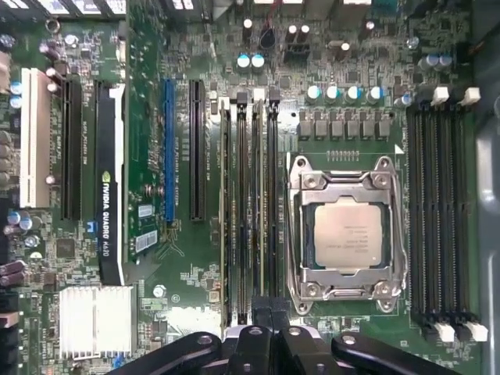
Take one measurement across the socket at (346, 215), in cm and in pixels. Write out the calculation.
Real size ≈ 8.3 cm
Edge pixels: (346, 170), (346, 299)
Size in pixels = 299 − 170 = 129 px
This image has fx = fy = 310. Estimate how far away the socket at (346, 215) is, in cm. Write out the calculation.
Distance = focal length × real size ÷ size in pixels = 310 × 8.3 ÷ 129 = 19.9 cm
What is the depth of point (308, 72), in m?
0.206
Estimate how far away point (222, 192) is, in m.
0.198
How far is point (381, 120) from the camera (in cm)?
20.5
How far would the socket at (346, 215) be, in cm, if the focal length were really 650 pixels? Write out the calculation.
Distance = focal length × real size ÷ size in pixels = 650 × 8.3 ÷ 129 = 41.8 cm
